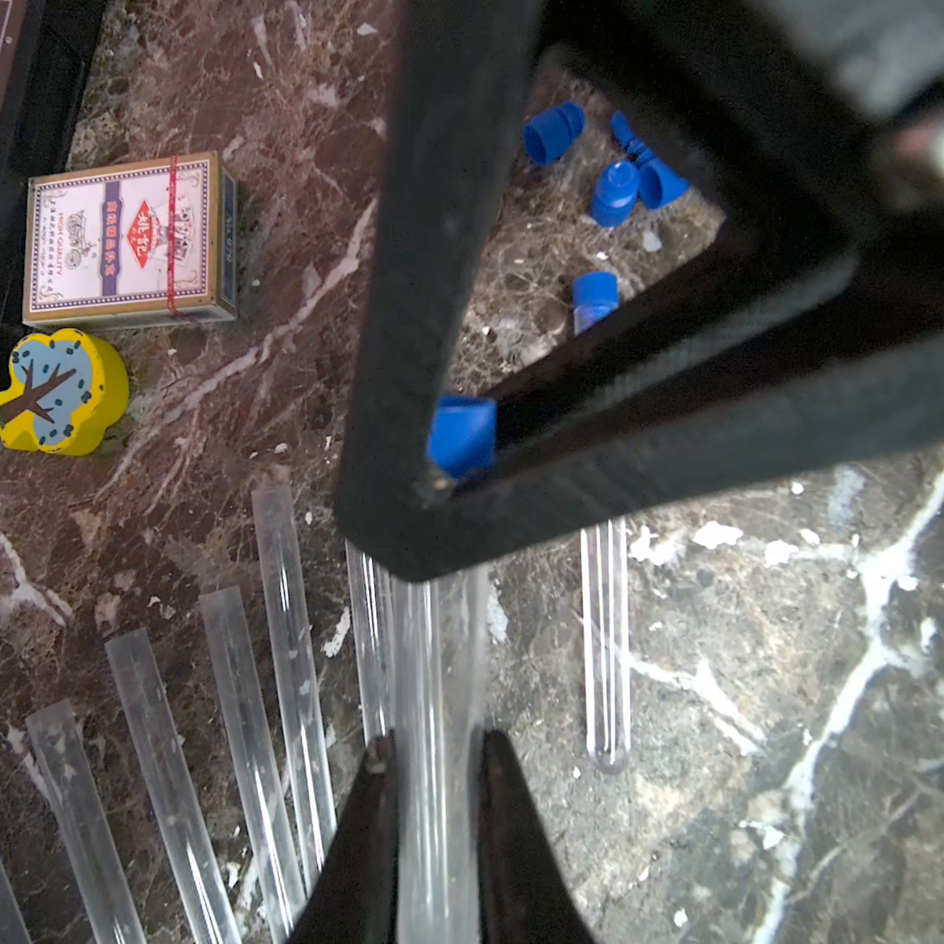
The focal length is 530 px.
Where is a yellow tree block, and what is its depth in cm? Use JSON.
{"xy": [64, 401], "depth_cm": 21.9}
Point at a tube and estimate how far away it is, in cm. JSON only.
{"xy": [133, 663], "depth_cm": 21.4}
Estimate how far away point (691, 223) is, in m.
0.195
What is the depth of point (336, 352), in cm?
21.5
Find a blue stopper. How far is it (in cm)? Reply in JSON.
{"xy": [552, 129], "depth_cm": 19.2}
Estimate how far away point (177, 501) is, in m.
0.223
